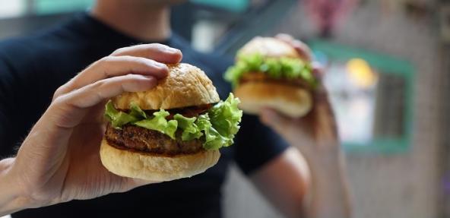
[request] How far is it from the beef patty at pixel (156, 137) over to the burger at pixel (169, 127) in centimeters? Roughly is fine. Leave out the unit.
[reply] 3
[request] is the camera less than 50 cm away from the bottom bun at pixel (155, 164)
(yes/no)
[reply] No.
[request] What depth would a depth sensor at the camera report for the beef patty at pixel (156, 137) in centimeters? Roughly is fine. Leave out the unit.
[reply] 63
